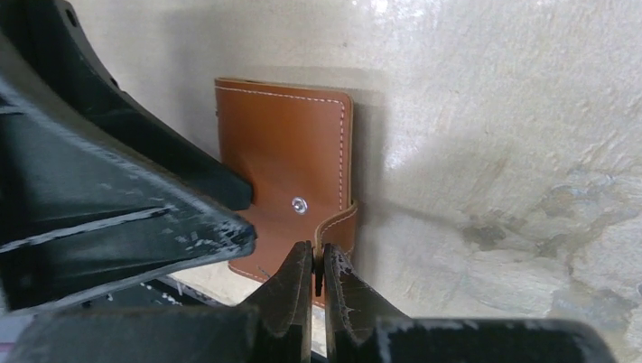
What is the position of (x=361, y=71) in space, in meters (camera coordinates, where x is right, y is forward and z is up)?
(0.017, 0.159, 0.044)

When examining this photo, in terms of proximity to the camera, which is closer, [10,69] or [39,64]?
[10,69]

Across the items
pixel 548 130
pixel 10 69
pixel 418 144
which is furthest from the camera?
pixel 418 144

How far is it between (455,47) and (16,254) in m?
0.162

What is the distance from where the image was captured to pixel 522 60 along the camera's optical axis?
0.128 m

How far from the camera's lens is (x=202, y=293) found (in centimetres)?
27.2

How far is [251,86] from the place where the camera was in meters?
0.177

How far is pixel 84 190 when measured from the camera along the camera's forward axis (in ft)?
0.419

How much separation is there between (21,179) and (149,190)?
37mm

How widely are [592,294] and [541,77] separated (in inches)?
3.16

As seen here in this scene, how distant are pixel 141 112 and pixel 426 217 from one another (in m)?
0.131

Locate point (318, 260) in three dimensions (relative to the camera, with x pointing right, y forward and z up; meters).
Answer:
(-0.001, 0.131, -0.026)

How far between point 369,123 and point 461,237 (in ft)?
0.198

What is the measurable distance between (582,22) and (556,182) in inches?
2.03

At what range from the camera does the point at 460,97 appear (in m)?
0.142

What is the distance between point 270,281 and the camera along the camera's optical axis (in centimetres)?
10.0

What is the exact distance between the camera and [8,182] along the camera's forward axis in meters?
0.121

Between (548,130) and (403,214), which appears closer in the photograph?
(548,130)

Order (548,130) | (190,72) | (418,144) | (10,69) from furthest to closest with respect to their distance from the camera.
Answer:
(190,72)
(418,144)
(548,130)
(10,69)

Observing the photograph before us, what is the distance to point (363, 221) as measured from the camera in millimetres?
181

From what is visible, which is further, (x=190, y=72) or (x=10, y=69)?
(x=190, y=72)

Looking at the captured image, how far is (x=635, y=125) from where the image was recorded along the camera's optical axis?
118 mm

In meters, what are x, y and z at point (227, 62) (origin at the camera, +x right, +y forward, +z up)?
(-0.046, 0.194, 0.058)
